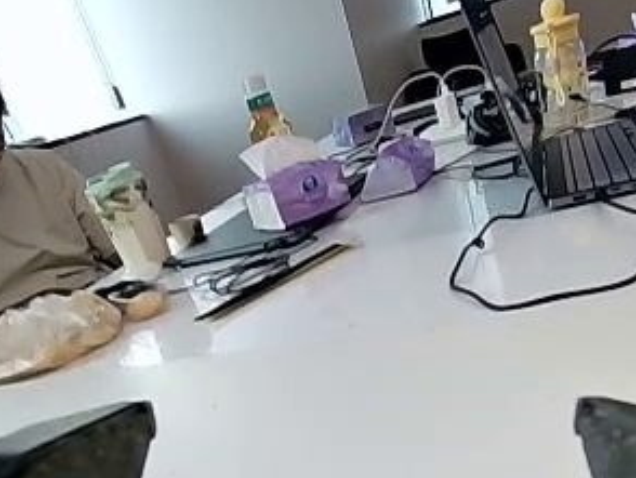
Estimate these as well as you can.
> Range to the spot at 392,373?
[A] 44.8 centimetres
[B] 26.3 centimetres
A
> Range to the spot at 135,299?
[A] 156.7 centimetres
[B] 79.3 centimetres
B
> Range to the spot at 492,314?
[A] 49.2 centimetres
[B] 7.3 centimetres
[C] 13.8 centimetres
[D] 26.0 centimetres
A
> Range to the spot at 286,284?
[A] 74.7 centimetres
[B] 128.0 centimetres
A
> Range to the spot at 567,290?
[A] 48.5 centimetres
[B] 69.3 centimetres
A
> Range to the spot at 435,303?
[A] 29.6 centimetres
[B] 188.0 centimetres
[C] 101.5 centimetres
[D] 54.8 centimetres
D
